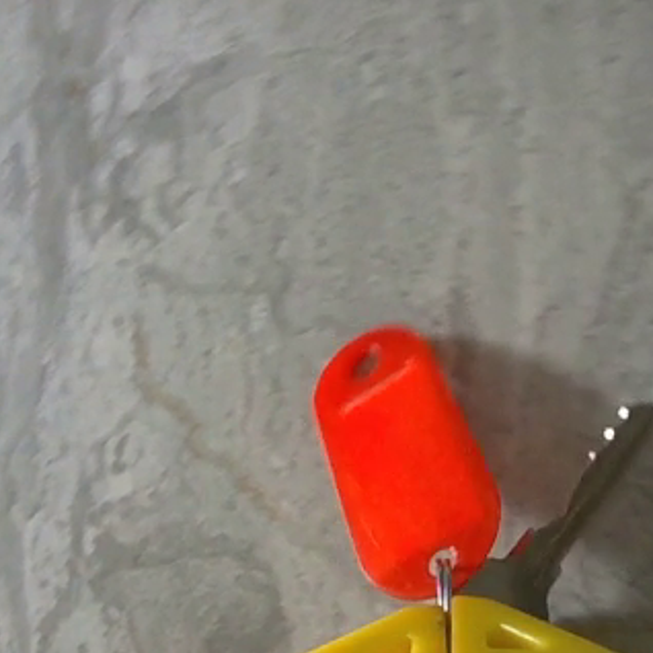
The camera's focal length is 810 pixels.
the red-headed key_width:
0.8 inches
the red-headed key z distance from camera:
4.4 inches
